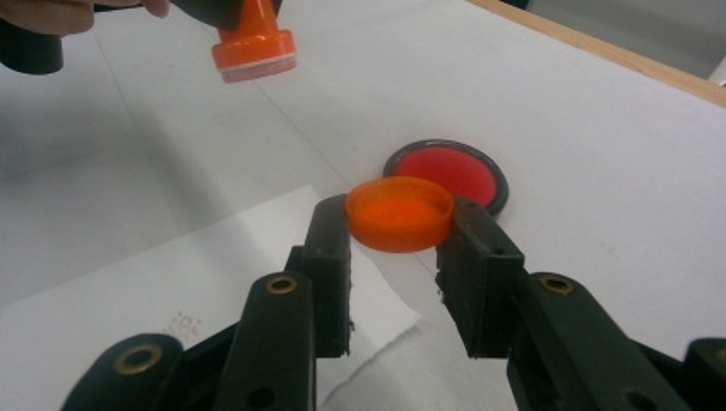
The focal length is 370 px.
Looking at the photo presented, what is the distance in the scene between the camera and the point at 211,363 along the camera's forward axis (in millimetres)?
64

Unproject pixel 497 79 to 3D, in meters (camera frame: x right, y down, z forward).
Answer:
(0.114, -0.105, 0.312)

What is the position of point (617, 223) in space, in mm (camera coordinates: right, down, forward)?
(139, 10, 202)

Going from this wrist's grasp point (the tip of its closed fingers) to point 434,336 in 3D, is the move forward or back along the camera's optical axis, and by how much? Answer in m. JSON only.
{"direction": "forward", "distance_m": 0.042}

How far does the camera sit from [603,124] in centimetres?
27.0

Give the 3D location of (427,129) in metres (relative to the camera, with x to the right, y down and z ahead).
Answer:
(0.045, -0.053, 0.259)

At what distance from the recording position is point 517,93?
298 millimetres

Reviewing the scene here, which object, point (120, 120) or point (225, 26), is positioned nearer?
point (225, 26)

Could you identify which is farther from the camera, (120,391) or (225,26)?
(225,26)

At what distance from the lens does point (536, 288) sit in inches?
2.65

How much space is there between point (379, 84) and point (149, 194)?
18.5 centimetres

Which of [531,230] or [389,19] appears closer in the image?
[531,230]

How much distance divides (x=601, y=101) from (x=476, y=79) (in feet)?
0.32

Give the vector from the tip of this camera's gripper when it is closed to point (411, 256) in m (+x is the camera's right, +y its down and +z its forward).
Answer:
(0.015, 0.018, 0.070)

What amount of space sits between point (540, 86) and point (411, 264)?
0.716 ft

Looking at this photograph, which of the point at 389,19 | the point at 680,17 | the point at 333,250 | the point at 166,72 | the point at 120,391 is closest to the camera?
the point at 120,391

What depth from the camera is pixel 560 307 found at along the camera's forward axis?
0.203 ft

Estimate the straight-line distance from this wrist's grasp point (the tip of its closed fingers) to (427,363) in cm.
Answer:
6.7

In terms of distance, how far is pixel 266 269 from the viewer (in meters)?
0.17

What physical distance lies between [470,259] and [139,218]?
181mm

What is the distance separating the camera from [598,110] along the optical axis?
0.28 m

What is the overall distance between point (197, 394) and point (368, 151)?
0.19 meters

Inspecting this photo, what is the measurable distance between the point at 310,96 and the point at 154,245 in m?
0.16

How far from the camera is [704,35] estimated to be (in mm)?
1205

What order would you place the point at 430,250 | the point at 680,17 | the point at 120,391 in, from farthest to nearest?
the point at 680,17
the point at 430,250
the point at 120,391

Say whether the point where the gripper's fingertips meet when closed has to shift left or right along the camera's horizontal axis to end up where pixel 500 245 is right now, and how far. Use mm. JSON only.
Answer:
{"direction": "right", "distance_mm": 19}

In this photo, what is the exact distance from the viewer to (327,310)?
0.238 ft
